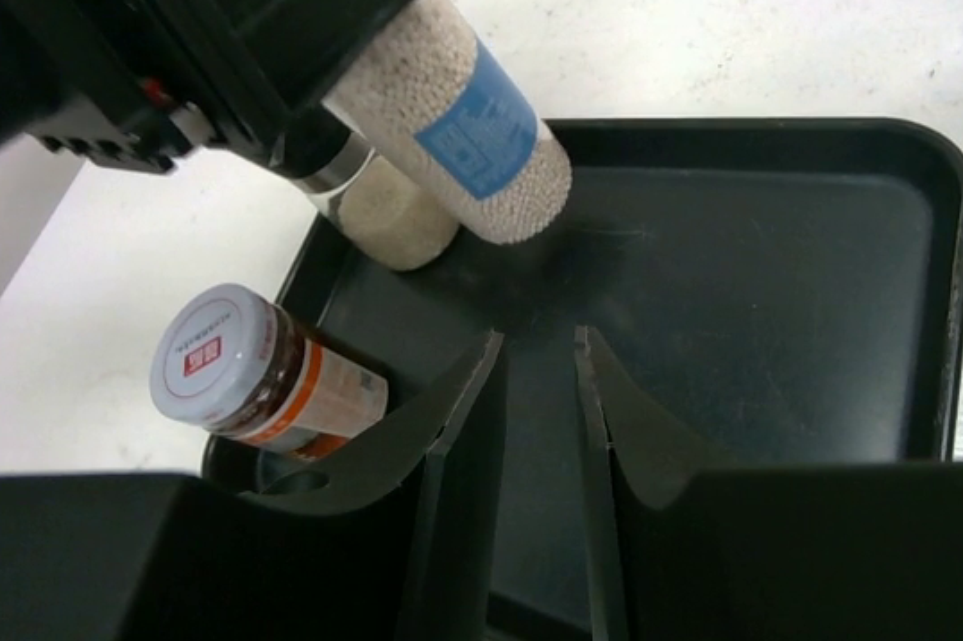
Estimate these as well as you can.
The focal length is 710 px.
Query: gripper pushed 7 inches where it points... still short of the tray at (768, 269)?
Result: No
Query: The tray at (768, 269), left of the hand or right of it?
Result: Right
